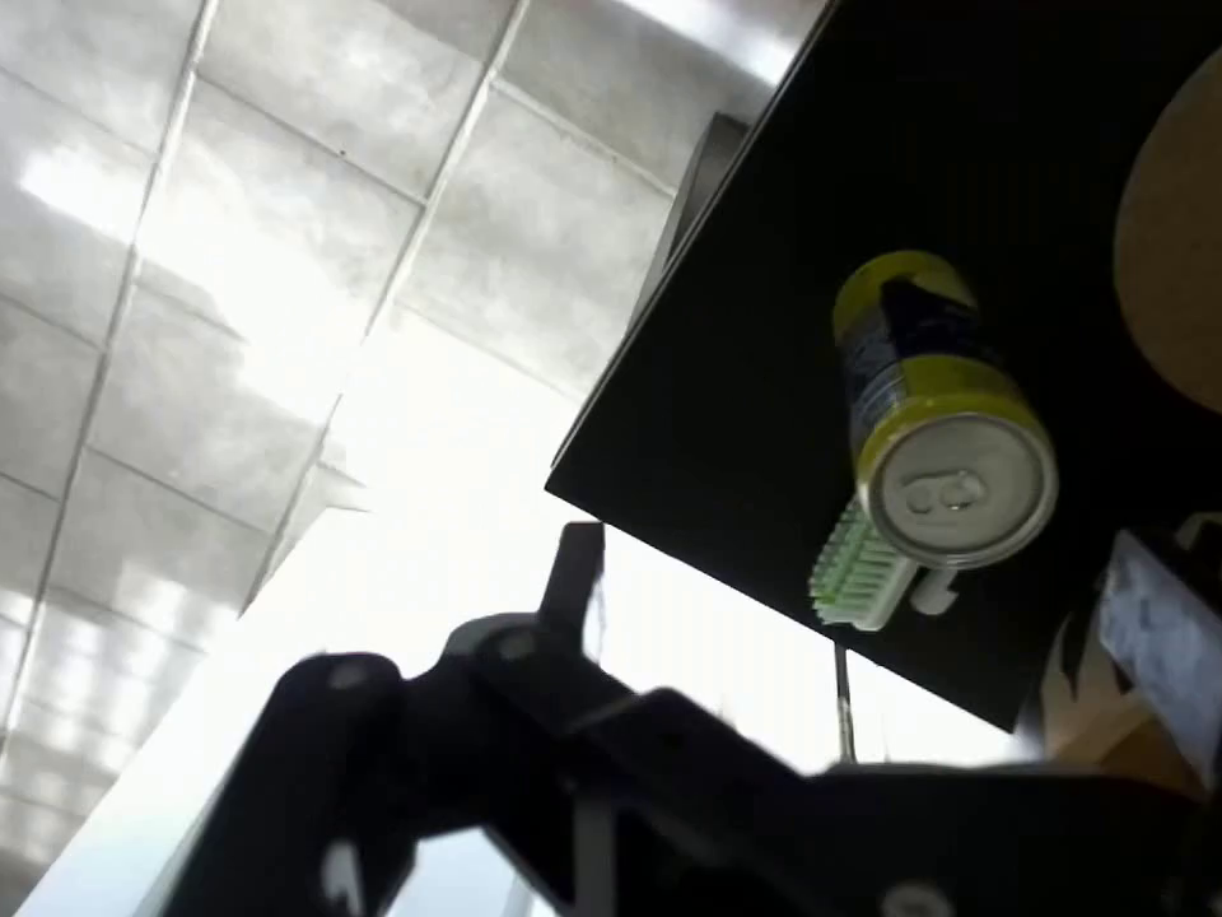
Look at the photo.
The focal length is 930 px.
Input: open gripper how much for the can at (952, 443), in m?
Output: 0.051m
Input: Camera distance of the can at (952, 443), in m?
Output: 0.265m
